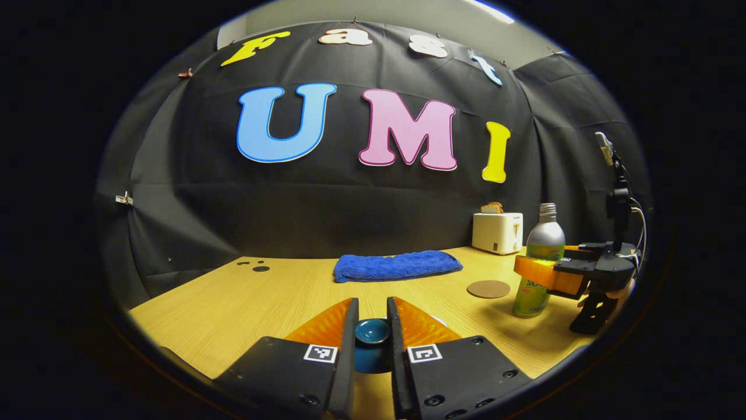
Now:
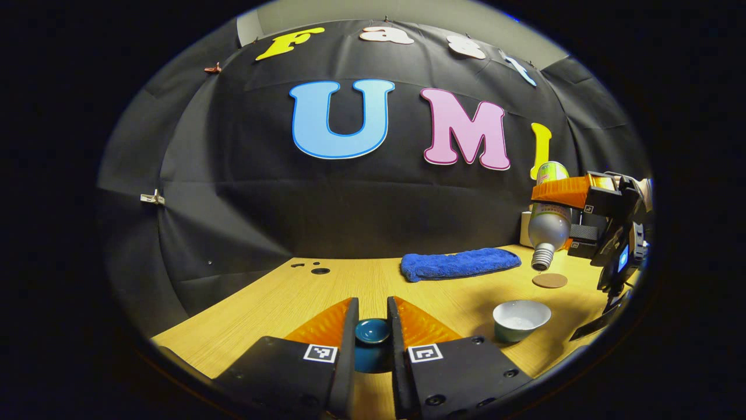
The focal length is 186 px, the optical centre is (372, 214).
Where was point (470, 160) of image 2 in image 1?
[409, 160]
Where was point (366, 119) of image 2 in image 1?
[304, 123]
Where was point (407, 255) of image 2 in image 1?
[344, 256]
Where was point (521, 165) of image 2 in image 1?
[471, 166]
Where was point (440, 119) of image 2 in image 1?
[378, 120]
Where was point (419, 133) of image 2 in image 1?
[357, 134]
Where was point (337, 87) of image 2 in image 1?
[281, 93]
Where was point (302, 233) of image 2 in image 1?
[246, 233]
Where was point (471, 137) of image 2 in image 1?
[413, 137]
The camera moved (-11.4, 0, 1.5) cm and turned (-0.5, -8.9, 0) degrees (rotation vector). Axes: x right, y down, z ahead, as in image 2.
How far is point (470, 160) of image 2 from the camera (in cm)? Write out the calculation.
Same point in image 1: (409, 160)
Lens distortion: too large to triangulate
Depth by eye ≈ 53.9 cm
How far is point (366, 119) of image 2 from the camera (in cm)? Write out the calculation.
Same point in image 1: (304, 123)
Lens distortion: too large to triangulate
Depth by eye ≈ 49.1 cm
